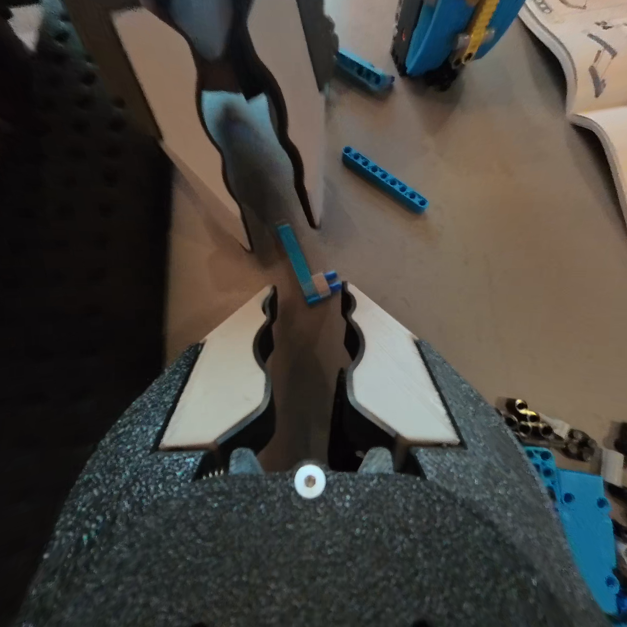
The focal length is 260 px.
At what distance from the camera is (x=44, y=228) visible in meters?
0.16

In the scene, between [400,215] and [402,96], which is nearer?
[400,215]

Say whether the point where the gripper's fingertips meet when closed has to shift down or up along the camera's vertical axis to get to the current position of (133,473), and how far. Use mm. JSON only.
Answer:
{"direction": "down", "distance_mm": 49}

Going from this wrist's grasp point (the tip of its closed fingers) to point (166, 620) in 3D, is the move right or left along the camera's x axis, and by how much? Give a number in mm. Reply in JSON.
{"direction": "left", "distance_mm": 20}

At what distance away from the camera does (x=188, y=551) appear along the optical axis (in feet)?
0.14

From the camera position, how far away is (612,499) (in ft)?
0.45

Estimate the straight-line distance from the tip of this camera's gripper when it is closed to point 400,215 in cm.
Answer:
8.5

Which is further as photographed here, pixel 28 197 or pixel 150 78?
pixel 28 197

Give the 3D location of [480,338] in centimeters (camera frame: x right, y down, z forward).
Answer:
(10.1, 1.5, 15.9)

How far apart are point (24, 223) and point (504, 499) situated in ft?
0.83

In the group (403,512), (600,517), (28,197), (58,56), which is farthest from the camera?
(58,56)

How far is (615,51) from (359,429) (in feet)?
1.05

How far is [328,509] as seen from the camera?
48 millimetres

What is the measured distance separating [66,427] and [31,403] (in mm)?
23

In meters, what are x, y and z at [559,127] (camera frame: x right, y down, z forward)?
(0.183, -0.138, 0.195)

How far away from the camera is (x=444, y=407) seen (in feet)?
0.23

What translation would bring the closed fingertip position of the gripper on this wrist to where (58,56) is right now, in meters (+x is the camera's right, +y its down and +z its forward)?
(-0.183, -0.170, 0.037)

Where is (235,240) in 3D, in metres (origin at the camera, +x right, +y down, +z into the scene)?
(-0.052, -0.049, 0.177)

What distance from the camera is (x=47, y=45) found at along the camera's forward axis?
192 millimetres

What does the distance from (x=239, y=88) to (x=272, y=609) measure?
8.60 inches

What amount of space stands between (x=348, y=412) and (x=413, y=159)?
19.3cm

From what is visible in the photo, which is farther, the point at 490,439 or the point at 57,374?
the point at 57,374

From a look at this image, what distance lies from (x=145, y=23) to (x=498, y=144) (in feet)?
0.72

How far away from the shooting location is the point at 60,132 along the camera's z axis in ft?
0.57

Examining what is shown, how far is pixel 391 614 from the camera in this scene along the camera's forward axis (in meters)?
0.04

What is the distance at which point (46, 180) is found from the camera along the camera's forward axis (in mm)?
165

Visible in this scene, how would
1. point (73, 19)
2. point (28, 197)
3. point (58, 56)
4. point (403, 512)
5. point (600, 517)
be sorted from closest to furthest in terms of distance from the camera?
point (403, 512)
point (73, 19)
point (600, 517)
point (28, 197)
point (58, 56)
